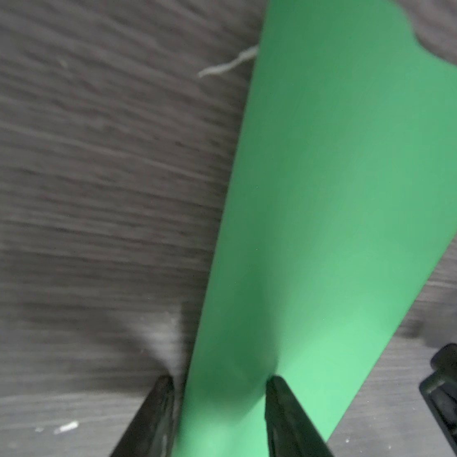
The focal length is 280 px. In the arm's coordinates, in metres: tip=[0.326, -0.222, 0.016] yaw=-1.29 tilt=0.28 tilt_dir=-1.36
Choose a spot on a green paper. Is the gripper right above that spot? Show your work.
Green paper: at (426, 132)
Going straight down, the gripper lands at: (214, 396)
Error right in the picture ~ 0.060 m
Error up in the picture ~ 0.077 m
Picture right, in the arm's axes = (cos(yaw), sin(yaw)) = (cos(-1.29), sin(-1.29)) = (0.277, -0.961)
Picture up, in the arm's axes = (-sin(yaw), cos(yaw)) = (0.961, 0.277)
Move = error right * picture right + error up * picture up = 0.060 * (0.277, -0.961) + 0.077 * (0.961, 0.277) = (0.091, -0.036) m
New position = tip + move = (0.326, -0.222) + (0.091, -0.036) = (0.417, -0.258) m
Length of the move = sqrt(0.091**2 + (-0.036)**2) = 0.098 m
Lined up (within 0.02 m)? 0.098 >= 0.02, so no
